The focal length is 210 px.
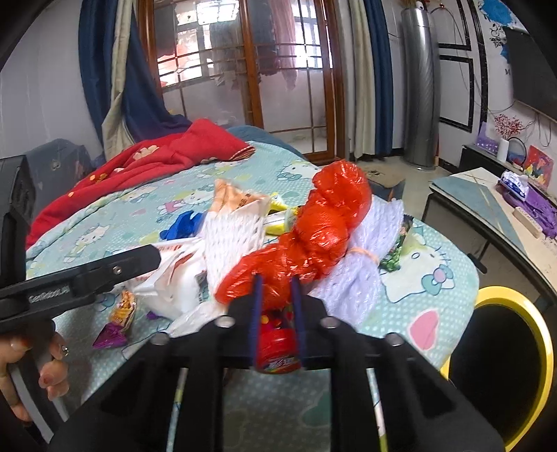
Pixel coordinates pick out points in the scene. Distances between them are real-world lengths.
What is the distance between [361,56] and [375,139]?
2.713 feet

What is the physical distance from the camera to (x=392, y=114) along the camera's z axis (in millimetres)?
1665

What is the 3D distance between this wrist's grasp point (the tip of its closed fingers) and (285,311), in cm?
1.9

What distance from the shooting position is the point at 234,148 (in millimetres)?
492

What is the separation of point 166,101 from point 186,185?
4.894 ft

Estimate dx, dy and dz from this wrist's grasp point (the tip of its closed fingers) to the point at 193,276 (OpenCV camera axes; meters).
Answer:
(-0.067, 0.002, 0.029)

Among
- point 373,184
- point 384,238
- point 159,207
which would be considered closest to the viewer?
point 384,238

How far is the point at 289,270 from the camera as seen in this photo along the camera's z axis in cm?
12.1

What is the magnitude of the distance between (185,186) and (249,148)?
187 millimetres

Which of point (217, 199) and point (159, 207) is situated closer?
point (217, 199)

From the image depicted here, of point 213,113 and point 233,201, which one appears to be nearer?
point 233,201

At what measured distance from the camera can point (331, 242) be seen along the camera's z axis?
126 mm

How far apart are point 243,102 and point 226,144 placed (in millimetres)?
1397

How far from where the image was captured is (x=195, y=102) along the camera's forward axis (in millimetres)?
1443

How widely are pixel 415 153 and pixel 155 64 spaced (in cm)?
256.2

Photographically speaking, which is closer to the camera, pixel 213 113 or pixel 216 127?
pixel 216 127

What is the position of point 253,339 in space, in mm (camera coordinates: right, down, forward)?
(-9, 42, 73)

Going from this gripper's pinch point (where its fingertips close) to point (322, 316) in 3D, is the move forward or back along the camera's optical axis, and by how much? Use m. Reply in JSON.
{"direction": "back", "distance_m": 0.045}

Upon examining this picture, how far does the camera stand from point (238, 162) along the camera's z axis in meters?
0.500

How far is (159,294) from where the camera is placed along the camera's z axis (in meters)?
0.130

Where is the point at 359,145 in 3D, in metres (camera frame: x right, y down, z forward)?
(0.787, -0.799, 1.831)

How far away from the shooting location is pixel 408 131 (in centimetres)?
177.4

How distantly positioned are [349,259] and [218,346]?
12.3cm

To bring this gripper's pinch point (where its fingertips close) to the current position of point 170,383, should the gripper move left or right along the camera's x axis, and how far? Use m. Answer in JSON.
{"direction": "left", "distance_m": 0.039}

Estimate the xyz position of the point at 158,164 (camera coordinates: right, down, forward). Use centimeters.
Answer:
(-30.8, -16.5, 47.7)

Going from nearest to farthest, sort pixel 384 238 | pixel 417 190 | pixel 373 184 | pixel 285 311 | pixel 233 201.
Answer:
pixel 285 311
pixel 384 238
pixel 233 201
pixel 373 184
pixel 417 190

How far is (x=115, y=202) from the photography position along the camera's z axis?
407 mm
